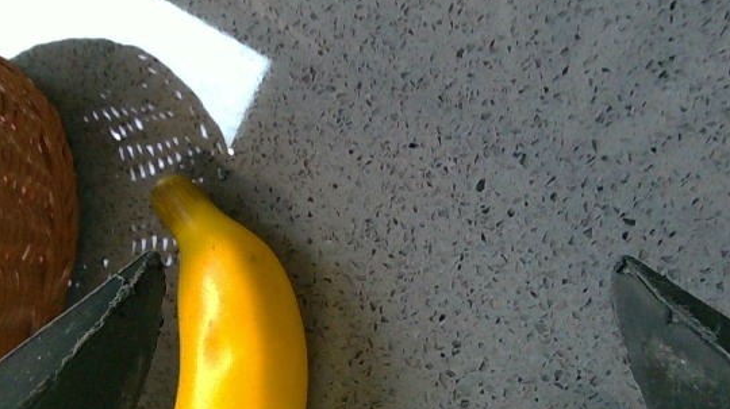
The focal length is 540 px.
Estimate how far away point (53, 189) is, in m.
0.21
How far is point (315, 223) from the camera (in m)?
0.19
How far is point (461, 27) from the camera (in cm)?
17.6
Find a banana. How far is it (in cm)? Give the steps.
Pixel: (242, 371)
Edges: (179, 322), (301, 319)
Span in pixels = sqrt((301 - 179)^2 + (322 - 319)^2) = 122 px
Real span ≈ 3.7 cm
Distance from the camera = focal length * real span / span in pixels = 540 * 3.7 / 122 = 16.4 cm
